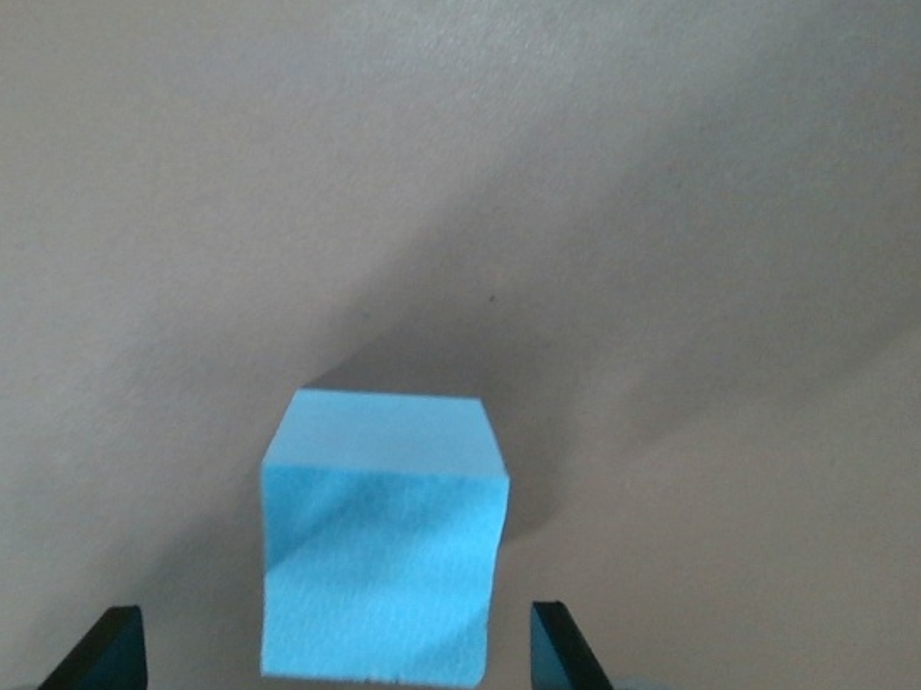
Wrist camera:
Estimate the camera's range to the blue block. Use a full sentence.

The image puts the blue block at a depth of 144 mm.

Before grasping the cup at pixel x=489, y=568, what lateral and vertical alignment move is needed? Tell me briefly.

The camera can't see the cup from here.

